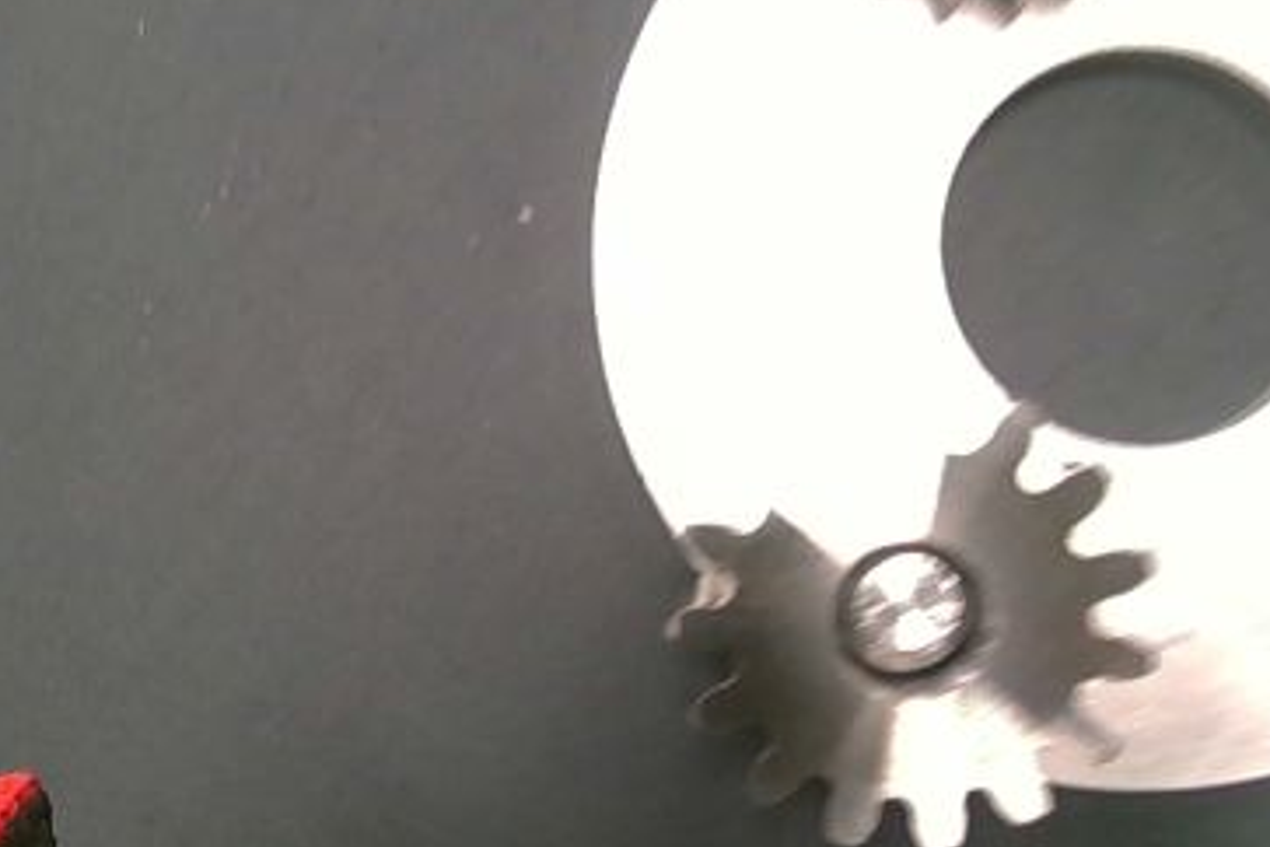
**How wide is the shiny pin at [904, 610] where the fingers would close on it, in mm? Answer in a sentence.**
In reality, the shiny pin at [904, 610] is 16 mm wide.

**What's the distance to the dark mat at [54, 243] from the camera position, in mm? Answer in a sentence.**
The dark mat at [54, 243] has a depth from the camera of 194 mm.

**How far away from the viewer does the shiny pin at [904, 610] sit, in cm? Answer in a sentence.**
The shiny pin at [904, 610] is at a depth of 15.1 cm.

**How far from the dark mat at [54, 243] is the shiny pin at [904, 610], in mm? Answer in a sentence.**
The distance of the shiny pin at [904, 610] from the dark mat at [54, 243] is about 130 mm.

